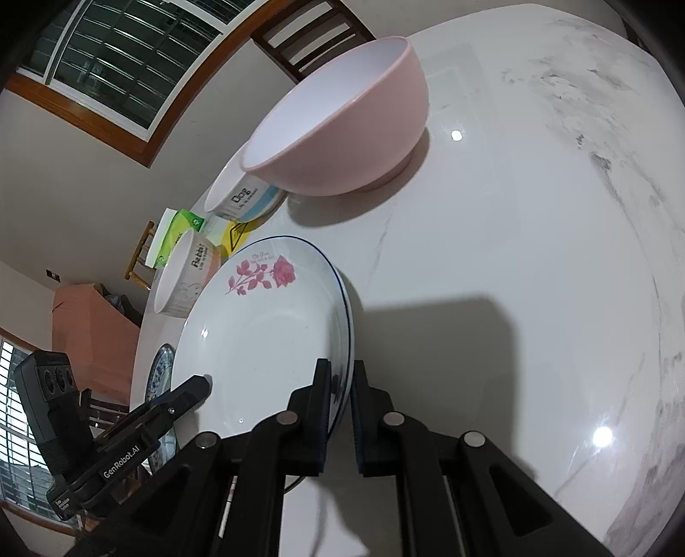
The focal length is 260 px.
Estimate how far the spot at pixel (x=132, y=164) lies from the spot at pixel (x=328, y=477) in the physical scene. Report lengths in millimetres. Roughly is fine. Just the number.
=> 1581
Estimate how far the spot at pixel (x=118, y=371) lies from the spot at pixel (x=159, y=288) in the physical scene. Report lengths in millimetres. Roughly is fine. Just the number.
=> 2251
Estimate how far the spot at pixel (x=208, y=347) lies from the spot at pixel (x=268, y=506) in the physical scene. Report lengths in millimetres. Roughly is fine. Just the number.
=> 182
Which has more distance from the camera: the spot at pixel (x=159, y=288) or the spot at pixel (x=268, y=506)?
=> spot at pixel (x=159, y=288)
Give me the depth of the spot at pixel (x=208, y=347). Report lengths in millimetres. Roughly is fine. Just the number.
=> 200
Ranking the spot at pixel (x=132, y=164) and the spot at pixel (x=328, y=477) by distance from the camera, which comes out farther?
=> spot at pixel (x=132, y=164)
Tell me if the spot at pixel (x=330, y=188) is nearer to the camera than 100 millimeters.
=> no
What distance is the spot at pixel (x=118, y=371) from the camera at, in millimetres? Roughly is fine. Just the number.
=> 1635
